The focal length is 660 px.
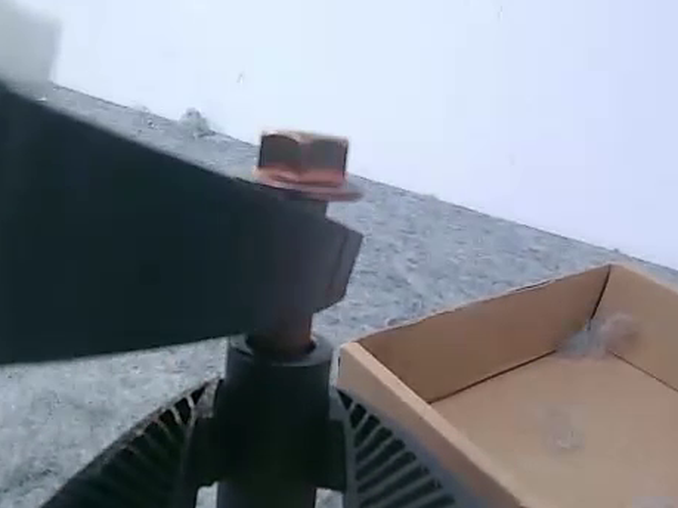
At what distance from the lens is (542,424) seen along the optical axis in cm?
25.4

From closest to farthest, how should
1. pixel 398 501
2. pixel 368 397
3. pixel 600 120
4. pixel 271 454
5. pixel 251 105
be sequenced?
pixel 398 501 → pixel 271 454 → pixel 368 397 → pixel 600 120 → pixel 251 105

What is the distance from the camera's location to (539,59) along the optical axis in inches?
16.08

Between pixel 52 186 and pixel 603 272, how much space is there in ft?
0.90

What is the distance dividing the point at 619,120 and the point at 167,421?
1.200ft

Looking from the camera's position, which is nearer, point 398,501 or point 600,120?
point 398,501

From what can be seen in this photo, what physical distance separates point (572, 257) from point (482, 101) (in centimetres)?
11.5

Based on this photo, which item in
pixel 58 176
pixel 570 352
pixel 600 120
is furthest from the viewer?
pixel 600 120

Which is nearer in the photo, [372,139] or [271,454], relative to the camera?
[271,454]

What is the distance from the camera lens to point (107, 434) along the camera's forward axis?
0.22m

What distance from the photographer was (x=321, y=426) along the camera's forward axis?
11.7cm

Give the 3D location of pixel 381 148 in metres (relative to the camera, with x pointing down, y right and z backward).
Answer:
(-0.076, 0.031, -0.478)

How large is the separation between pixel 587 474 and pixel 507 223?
0.23 m

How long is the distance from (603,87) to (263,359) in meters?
0.35

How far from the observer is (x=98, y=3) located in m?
0.56

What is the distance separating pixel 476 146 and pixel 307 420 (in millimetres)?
358

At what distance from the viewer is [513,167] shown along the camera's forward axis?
0.44m

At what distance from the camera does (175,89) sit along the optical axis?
0.55 meters

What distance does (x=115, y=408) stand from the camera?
234 millimetres

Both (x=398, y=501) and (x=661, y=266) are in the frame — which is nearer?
(x=398, y=501)

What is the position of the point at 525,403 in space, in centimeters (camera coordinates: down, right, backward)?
(5.9, 7.2, -26.2)

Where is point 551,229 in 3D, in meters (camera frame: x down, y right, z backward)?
(-0.016, 0.138, -0.439)

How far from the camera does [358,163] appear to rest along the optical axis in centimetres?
49.0
